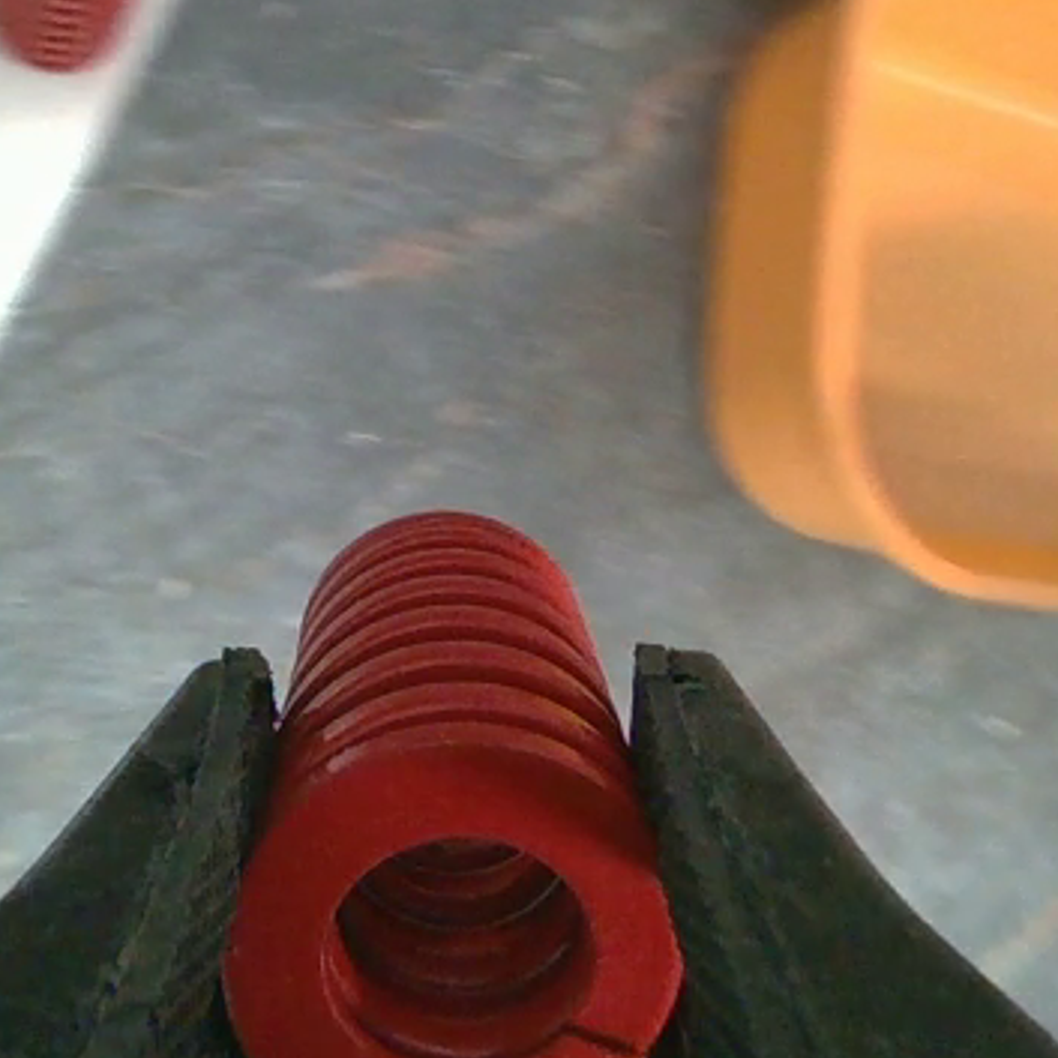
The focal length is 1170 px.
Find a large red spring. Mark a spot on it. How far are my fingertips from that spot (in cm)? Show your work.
Where the fingertips would meet: at (479, 771), depth ≈ 9.5 cm
Large red spring: at (448, 888), depth ≈ 9.2 cm
Forward = object depth − fingertip depth = 9.2 − 9.5 = -0.3 cm
Right of the fingertips ≈ -0.3 cm
Down from the fingertips ≈ 0.8 cm
Distance = √(forward² + right² + down²) = √((-0.3)² + (-0.3)² + 0.8²) = 0.9 cm
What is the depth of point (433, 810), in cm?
7.8
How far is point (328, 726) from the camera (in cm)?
8.4
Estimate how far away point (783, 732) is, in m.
0.31
